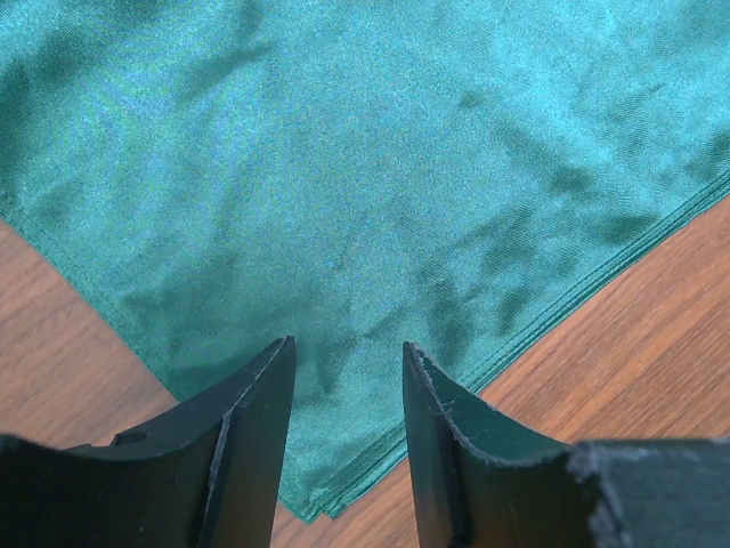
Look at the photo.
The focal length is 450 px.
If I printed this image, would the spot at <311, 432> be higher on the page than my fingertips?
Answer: no
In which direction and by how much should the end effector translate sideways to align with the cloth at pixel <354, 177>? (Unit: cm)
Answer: 0.1 right
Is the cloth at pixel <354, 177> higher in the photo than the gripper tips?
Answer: yes
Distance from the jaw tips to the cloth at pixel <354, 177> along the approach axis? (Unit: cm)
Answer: 7.6
